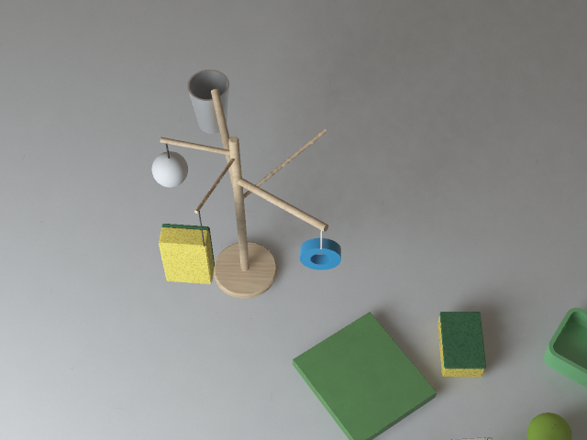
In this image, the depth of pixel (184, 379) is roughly 1.71m.
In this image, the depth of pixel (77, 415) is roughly 1.67m.
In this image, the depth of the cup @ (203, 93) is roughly 1.73m.
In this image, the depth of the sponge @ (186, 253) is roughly 1.55m.
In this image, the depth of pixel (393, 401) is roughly 1.66m.
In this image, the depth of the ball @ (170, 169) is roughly 1.55m.
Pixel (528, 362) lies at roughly 1.72m from the camera.
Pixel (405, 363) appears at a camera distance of 1.70m.
